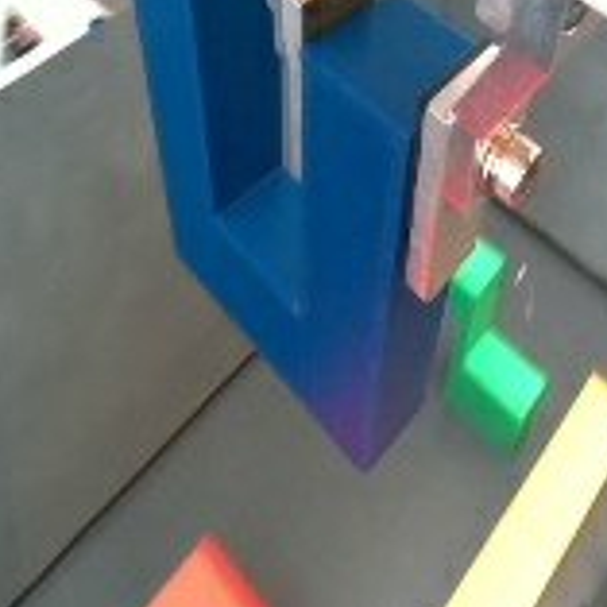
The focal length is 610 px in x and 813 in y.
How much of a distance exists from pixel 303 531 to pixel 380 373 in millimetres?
267

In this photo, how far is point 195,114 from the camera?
184 millimetres

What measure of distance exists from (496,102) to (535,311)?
41.6 centimetres

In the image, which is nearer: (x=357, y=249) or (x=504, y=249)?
(x=357, y=249)

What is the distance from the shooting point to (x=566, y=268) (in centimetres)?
51.8

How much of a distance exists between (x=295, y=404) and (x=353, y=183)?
33.2 cm

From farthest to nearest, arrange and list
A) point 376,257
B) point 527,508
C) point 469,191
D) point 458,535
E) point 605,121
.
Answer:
point 605,121 → point 458,535 → point 527,508 → point 376,257 → point 469,191

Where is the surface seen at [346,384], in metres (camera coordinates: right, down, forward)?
(0.013, 0.018, 0.181)

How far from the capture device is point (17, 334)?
39.3cm

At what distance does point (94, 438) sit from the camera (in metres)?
0.417

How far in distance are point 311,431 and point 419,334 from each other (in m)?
0.285

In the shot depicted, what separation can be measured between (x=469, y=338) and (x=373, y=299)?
10.84 inches

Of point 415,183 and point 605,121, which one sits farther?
point 605,121

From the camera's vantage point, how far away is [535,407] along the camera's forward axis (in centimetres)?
43.3

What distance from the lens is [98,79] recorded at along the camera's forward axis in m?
0.417

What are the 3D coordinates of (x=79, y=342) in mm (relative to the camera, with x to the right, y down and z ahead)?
(-149, 20, 412)

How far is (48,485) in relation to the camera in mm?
402

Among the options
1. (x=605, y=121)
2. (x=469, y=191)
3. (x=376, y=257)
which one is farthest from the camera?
(x=605, y=121)

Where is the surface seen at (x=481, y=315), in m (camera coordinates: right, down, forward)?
(0.121, 0.006, 0.403)

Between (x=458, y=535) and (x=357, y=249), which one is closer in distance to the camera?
(x=357, y=249)

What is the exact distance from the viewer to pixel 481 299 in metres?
0.389

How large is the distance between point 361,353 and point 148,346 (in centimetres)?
29.7

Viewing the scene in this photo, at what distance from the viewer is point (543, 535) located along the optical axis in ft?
1.196
